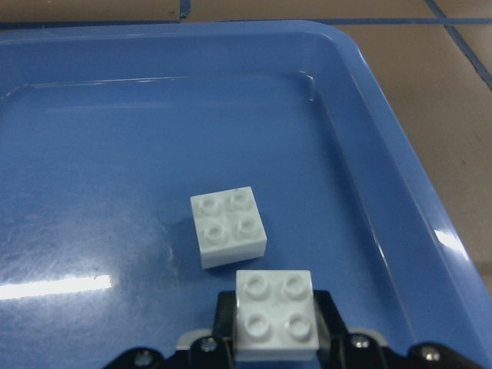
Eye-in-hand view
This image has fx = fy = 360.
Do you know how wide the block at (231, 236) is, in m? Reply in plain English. Maybe 0.031 m.
